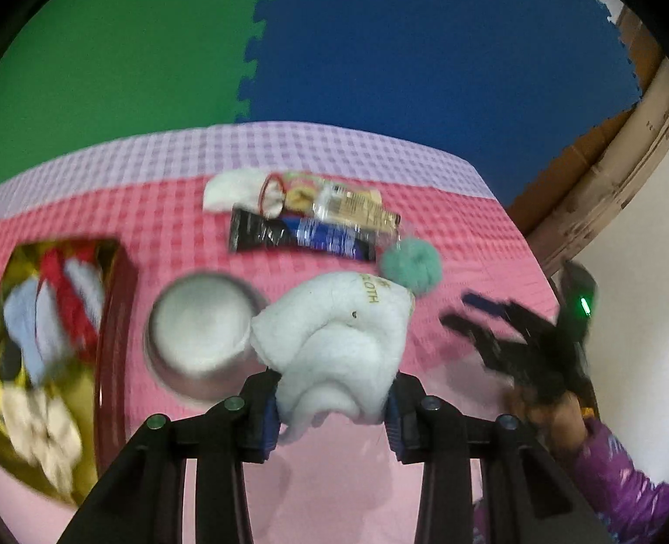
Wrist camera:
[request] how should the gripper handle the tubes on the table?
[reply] Gently, without squeezing the contents out.
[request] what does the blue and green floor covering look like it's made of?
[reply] It looks like interlocking foam mat tiles.
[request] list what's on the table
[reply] A box of fabric items, a round metal bowl, a white cloth, some tubes and packets, and a fuzzy teal ball.
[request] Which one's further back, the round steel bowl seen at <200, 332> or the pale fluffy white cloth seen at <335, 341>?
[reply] round steel bowl
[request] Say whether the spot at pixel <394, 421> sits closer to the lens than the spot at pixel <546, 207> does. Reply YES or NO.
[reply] YES
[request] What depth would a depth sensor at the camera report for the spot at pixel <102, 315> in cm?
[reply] 14.3
